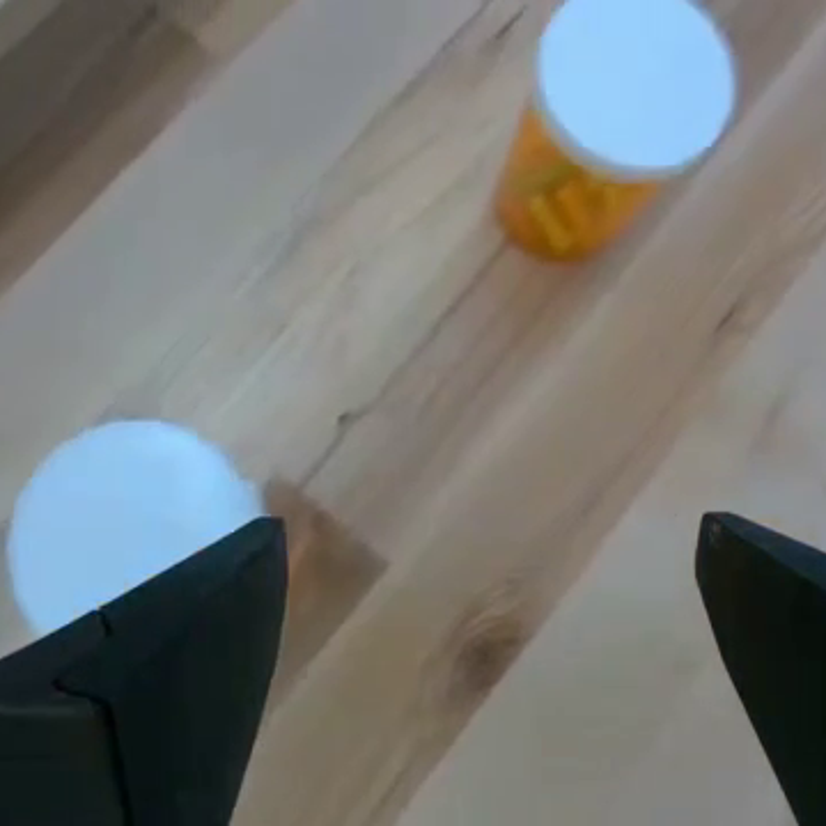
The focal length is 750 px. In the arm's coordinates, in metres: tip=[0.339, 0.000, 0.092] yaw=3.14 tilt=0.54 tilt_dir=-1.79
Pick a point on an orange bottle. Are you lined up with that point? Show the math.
Orange bottle: at (606, 120)
Where the gripper would land: (417, 552)
Offset right in the image ≈ 0.033 m
Offset up in the image ≈ 0.091 m
Image right, in the arm's axes = (cos(yaw), sin(yaw)) = (cos(3.14), sin(3.14)) = (-1.000, 0.002)
Image up, in the arm's axes = (-sin(yaw), cos(yaw)) = (-0.002, -1.000)
Move = offset right × image right + offset up × image up = 0.033 × (-1.000, 0.002) + 0.091 × (-0.002, -1.000) = (-0.033, -0.091) m
Target = tip + move = (0.339, 0.000) + (-0.033, -0.091) = (0.306, -0.091) m
Length of the move = √((-0.033)² + (-0.091)²) = 0.097 m
Lined up (within 0.02 m)? 0.097 ≥ 0.02, so no
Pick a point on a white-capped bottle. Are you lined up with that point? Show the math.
White-capped bottle: at (125, 526)
Where the gripper would land: (417, 552)
Offset right in the image ≈ -0.062 m
Offset up in the image ≈ 0.005 m
Image right, in the arm's axes = (cos(yaw), sin(yaw)) = (cos(3.14), sin(3.14)) = (-1.000, 0.002)
Image up, in the arm's axes = (-sin(yaw), cos(yaw)) = (-0.002, -1.000)
Move = offset right × image right + offset up × image up = -0.062 × (-1.000, 0.002) + 0.005 × (-0.002, -1.000) = (0.062, -0.005) m
Target = tip + move = (0.339, 0.000) + (0.062, -0.005) = (0.401, -0.005) m
Length of the move = √(0.062² + (-0.005)²) = 0.062 m
Lined up (within 0.02 m)? 0.062 ≥ 0.02, so no
